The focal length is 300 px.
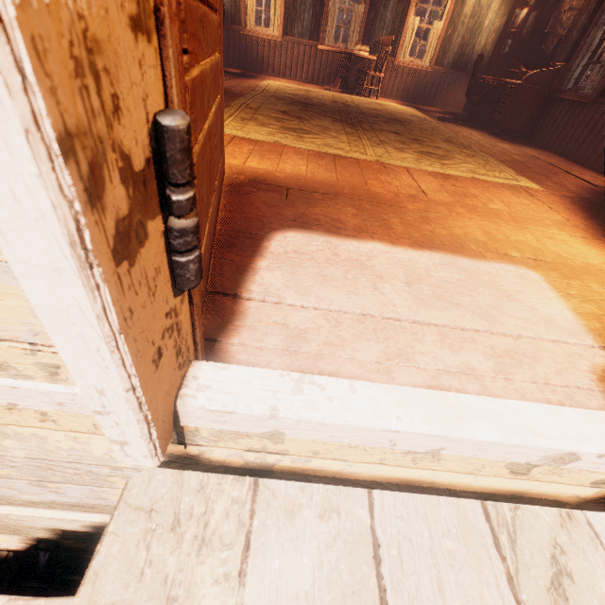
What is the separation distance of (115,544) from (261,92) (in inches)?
243

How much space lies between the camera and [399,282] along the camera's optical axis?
1396mm

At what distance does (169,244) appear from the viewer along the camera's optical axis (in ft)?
1.76

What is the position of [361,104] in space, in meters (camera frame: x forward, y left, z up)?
(5.96, -1.17, 3.91)

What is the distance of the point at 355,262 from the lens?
1.47 metres

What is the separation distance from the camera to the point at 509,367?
108 centimetres

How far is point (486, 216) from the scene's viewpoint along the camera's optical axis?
225 centimetres

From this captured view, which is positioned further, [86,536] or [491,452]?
[86,536]

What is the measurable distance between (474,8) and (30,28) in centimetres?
1082

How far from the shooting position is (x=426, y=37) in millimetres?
43344

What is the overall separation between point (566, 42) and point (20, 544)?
31.7 feet

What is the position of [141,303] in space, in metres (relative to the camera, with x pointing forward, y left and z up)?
(0.47, 0.25, 0.00)

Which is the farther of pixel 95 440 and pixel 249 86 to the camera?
pixel 249 86

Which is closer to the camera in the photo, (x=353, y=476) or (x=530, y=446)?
(x=530, y=446)

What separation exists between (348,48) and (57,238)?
1007 centimetres

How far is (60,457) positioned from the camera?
933 mm

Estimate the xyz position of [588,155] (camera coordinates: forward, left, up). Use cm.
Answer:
(474, -448, 230)

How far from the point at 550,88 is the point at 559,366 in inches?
277

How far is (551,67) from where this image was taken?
559 cm

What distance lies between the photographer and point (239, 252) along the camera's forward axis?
138 centimetres

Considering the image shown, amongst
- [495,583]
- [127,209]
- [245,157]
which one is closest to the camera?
[127,209]

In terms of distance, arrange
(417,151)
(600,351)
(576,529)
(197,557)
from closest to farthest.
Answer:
(197,557) → (576,529) → (600,351) → (417,151)

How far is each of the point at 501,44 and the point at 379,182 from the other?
8.48 metres
